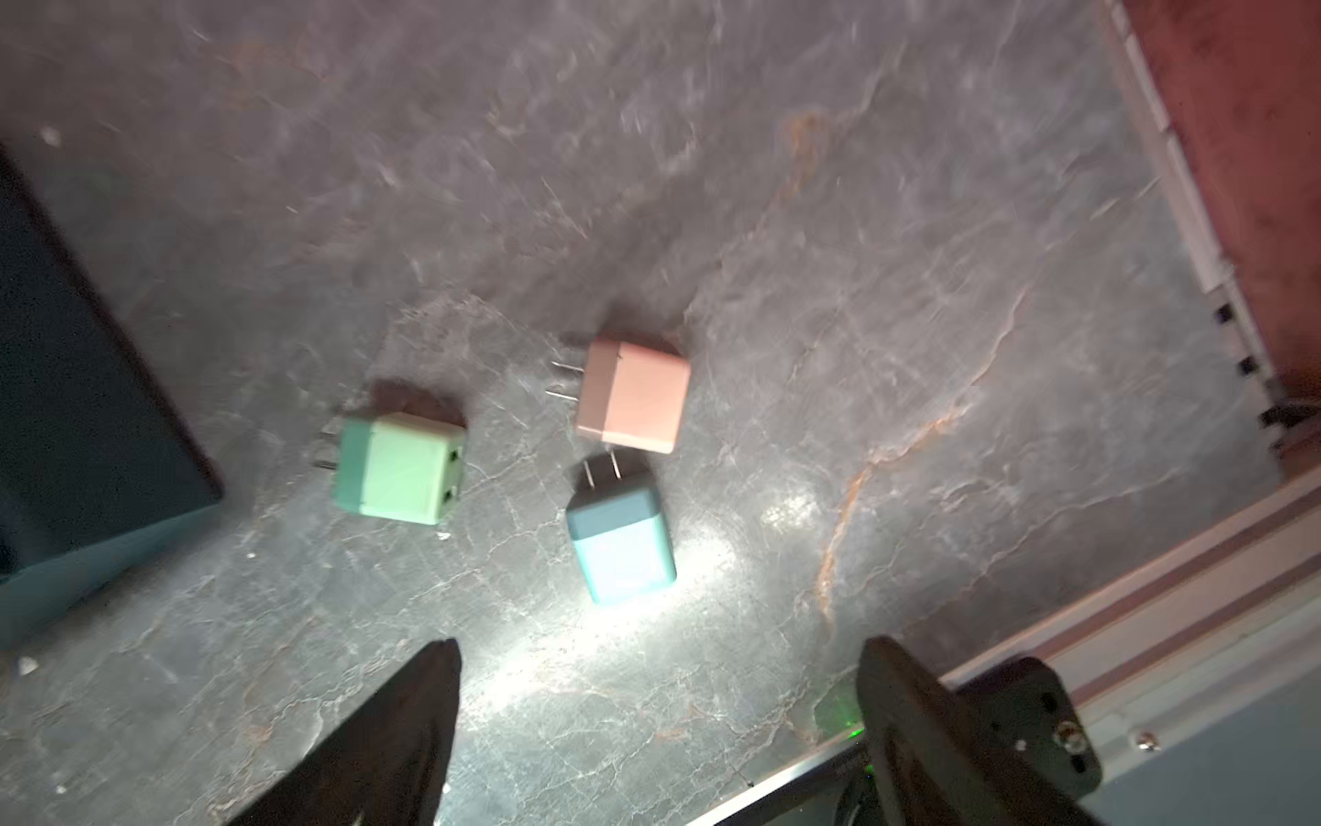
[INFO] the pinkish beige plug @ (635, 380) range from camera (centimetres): 20.0
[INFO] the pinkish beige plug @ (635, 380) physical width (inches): 1.7
